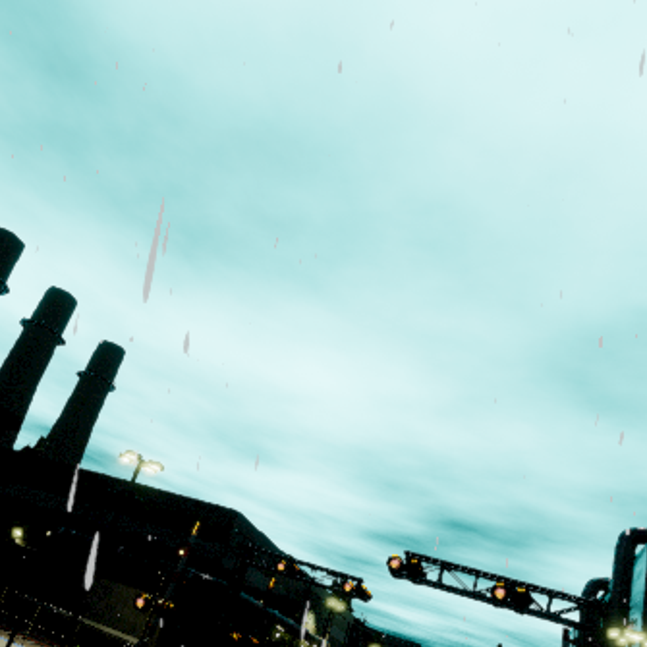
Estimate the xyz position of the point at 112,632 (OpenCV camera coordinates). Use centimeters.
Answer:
(-1190, 1755, 3185)

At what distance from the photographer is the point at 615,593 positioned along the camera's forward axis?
3357 cm

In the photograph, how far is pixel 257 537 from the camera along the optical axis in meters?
43.2

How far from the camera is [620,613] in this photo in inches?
1295

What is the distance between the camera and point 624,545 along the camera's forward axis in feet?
114

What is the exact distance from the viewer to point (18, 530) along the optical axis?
1656 inches

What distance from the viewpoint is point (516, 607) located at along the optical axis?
2378 cm

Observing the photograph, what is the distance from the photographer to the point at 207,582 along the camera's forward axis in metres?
36.1

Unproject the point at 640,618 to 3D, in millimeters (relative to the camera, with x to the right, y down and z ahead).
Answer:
(15995, 15539, 32180)

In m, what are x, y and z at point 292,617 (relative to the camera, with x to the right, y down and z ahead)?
(-3.09, 27.22, 53.69)

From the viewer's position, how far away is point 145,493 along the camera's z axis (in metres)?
41.4

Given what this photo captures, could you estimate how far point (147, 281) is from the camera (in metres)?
1.52
